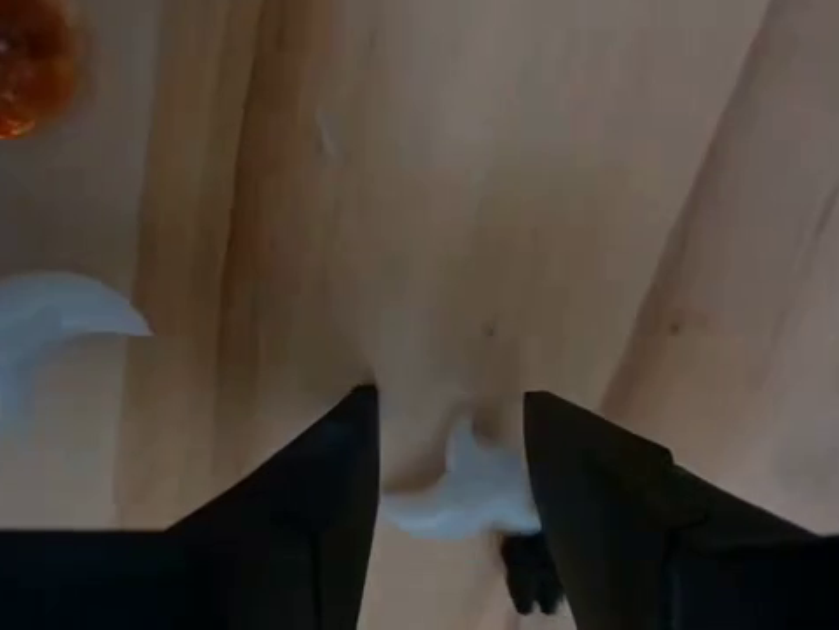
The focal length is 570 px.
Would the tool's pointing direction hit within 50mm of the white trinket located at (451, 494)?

Yes

